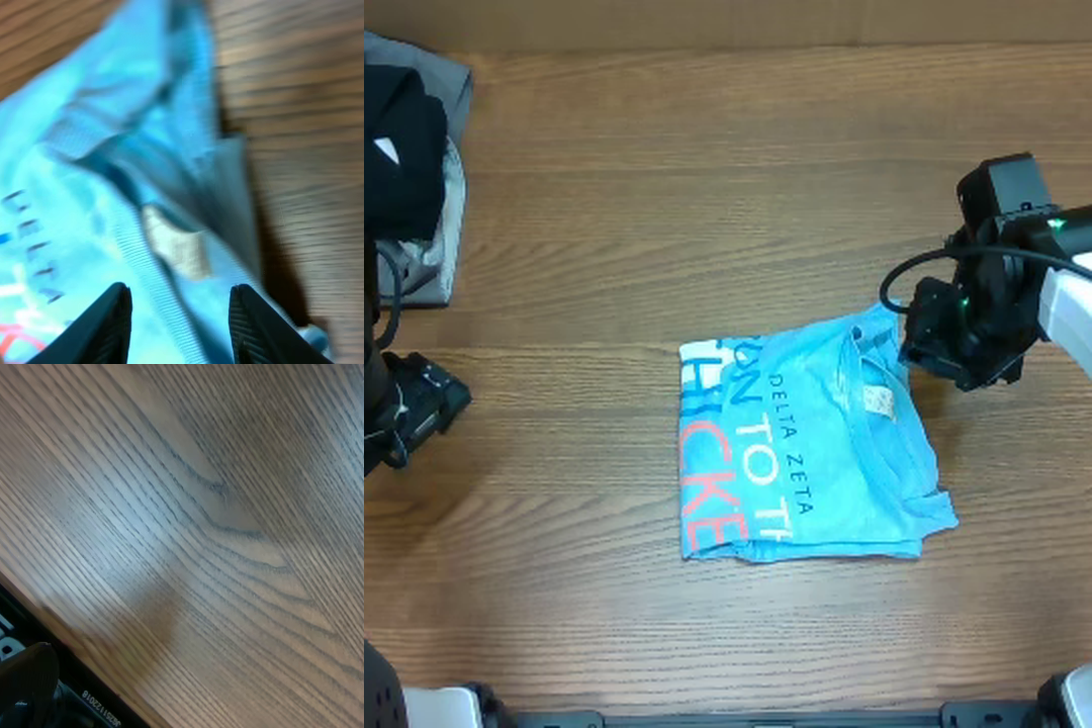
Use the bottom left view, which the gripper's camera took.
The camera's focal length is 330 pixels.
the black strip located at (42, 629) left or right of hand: Left
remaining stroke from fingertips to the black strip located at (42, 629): 15 centimetres
